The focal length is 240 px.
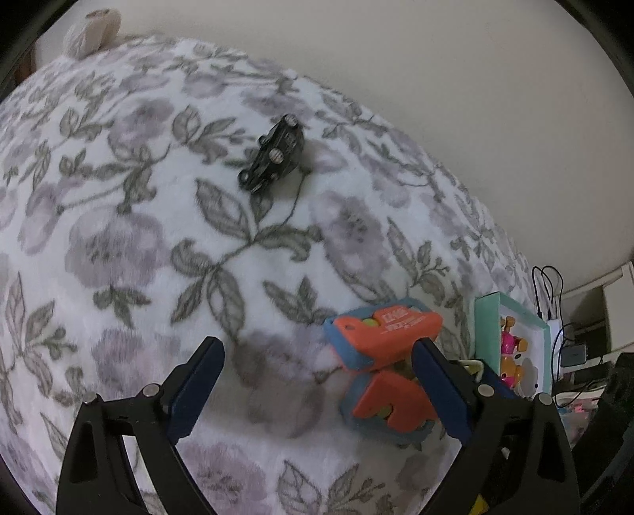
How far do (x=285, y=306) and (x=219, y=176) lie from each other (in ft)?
0.328

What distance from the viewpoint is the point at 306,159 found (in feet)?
0.612

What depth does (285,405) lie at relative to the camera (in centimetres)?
12.1

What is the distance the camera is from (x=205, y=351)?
92 millimetres

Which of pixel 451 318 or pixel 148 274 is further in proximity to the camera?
pixel 451 318

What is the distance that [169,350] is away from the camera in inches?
4.18

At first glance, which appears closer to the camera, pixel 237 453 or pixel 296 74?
pixel 237 453

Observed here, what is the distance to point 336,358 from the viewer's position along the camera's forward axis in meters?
0.141

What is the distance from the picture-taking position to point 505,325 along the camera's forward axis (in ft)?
0.608

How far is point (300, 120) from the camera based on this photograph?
8.04 inches

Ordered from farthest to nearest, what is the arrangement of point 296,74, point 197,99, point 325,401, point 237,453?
point 296,74 > point 197,99 > point 325,401 > point 237,453

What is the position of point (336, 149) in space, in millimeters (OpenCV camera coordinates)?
(19, -114, 206)

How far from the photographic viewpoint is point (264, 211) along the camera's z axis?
15.5 centimetres

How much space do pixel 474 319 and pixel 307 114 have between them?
27.1 centimetres

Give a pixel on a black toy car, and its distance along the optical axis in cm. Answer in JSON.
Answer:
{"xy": [274, 155], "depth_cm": 13.4}

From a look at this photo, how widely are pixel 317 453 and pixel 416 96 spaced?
15.61 inches

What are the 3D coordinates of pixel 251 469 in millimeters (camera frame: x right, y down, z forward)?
(-36, 109, 99)

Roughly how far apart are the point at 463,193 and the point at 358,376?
0.978 ft
